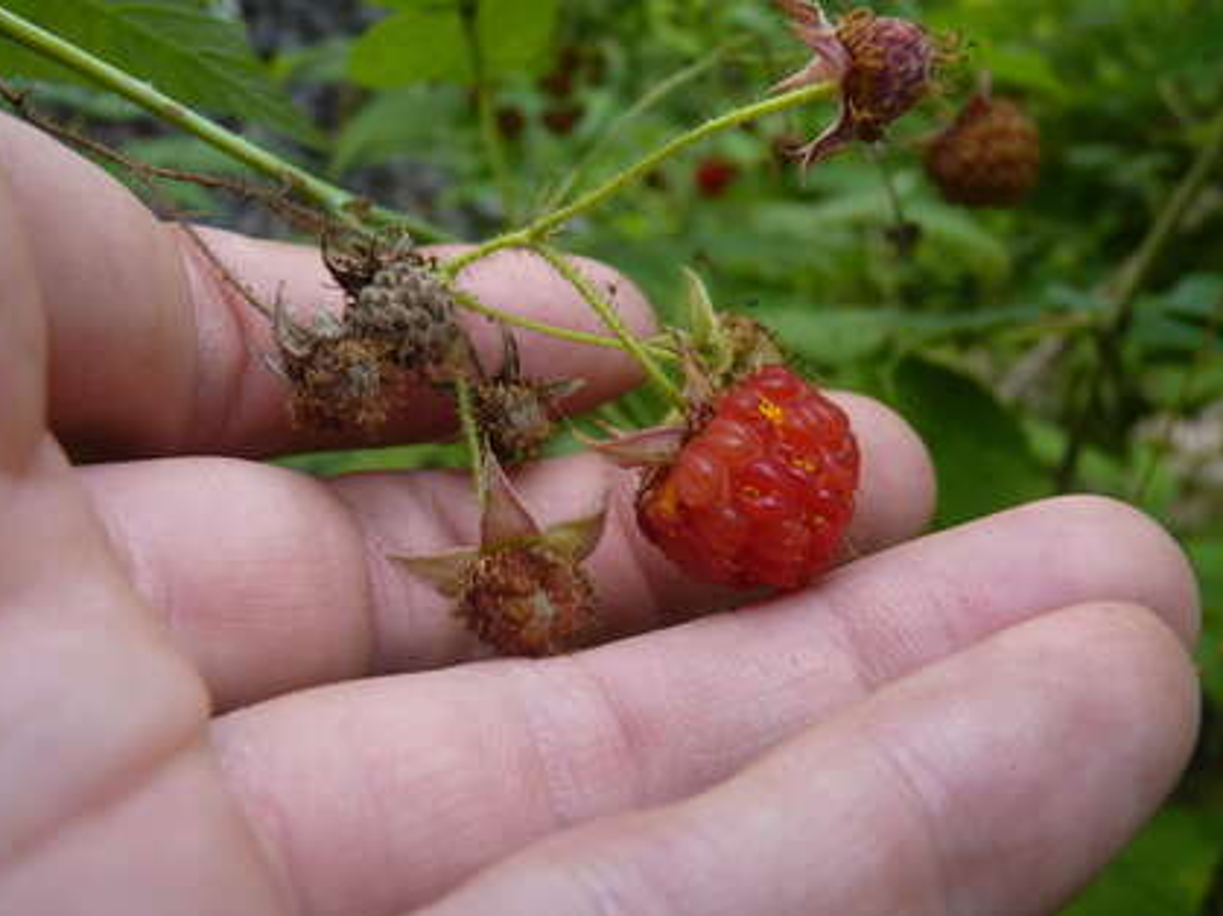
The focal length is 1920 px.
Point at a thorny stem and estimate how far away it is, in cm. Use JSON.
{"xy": [634, 173], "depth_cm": 12.4}
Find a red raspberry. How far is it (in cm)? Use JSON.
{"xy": [757, 485], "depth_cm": 12.5}
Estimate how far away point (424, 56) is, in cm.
16.3
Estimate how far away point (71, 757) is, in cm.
10.6
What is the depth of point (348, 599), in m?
0.133
